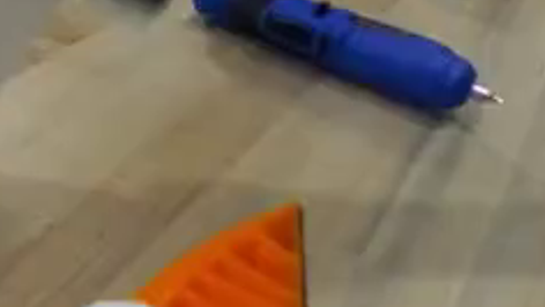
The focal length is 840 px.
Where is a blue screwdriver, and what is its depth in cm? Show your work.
Location: (366, 51)
Edges: (337, 75), (357, 17)
Apparent size = sqrt((357 - 337)^2 + (75 - 17)^2) = 61 px
Actual size: about 4.2 cm
Distance = focal length * actual size / apparent size = 840 * 4.2 / 61 = 57.8 cm
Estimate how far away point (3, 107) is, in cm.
46.4
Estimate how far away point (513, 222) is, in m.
0.51
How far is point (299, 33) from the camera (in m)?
0.58
